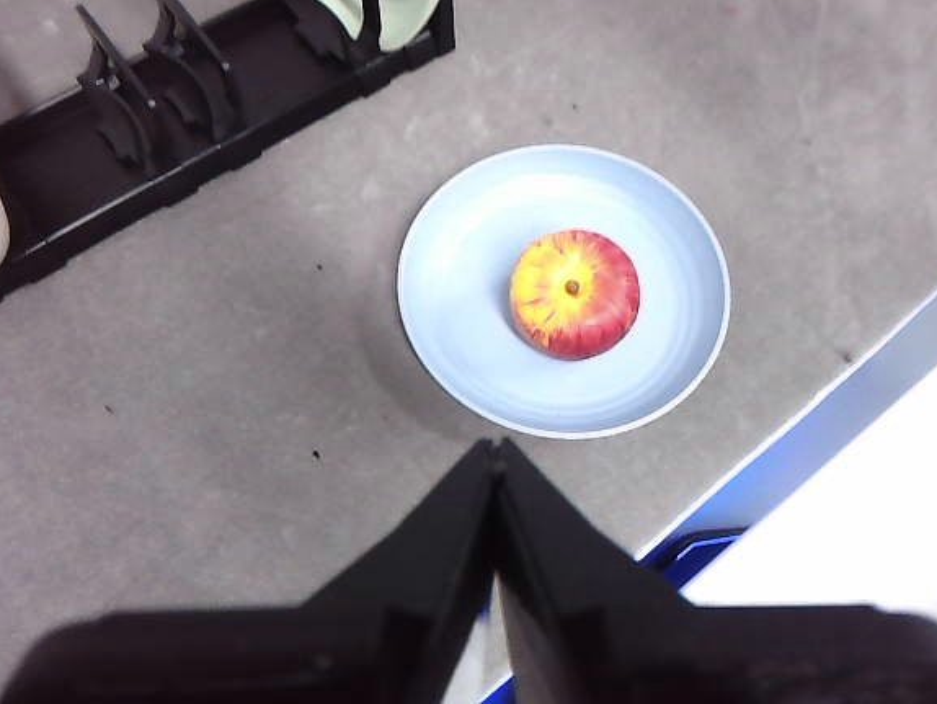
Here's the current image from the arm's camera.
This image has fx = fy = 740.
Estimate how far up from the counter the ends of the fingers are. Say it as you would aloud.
twenty-nine centimetres

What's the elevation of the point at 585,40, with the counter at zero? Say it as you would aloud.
zero centimetres

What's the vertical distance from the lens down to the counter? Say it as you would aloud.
forty-one centimetres

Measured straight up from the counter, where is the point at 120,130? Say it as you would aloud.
two centimetres

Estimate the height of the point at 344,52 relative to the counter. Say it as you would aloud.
two centimetres

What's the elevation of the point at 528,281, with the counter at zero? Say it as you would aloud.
five centimetres

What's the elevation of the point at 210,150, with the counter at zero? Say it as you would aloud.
two centimetres

